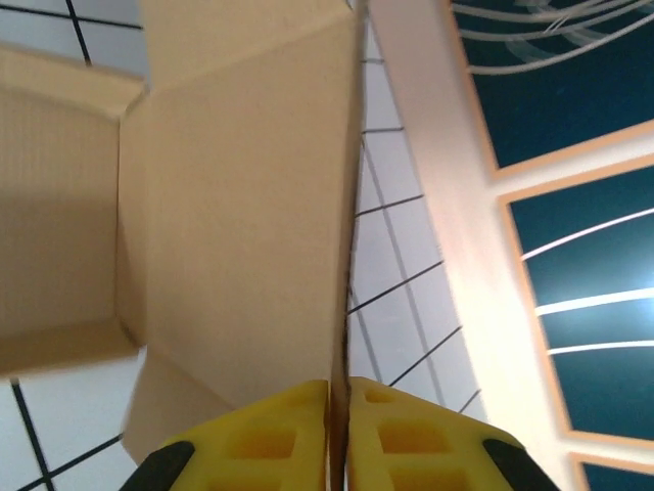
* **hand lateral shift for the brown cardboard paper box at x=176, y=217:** left 0.082 m
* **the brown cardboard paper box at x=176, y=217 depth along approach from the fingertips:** 0.131 m
